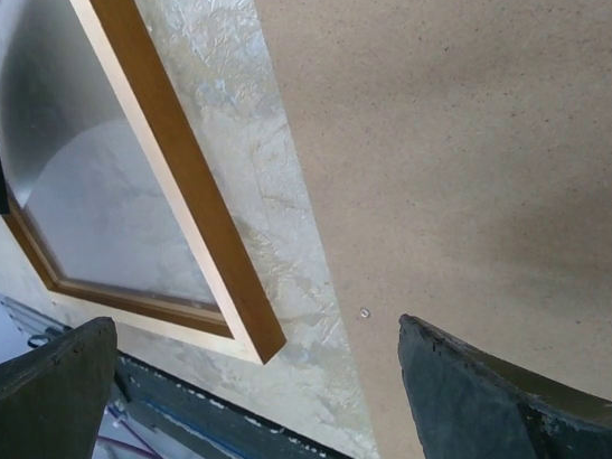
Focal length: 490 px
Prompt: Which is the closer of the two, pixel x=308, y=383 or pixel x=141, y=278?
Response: Pixel x=308, y=383.

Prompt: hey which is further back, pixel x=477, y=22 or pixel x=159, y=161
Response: Pixel x=159, y=161.

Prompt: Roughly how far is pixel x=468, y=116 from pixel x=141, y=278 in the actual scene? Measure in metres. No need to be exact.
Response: 0.28 m.

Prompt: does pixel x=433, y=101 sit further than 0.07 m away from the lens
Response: Yes.

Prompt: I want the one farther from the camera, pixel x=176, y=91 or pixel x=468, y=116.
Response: Pixel x=176, y=91.

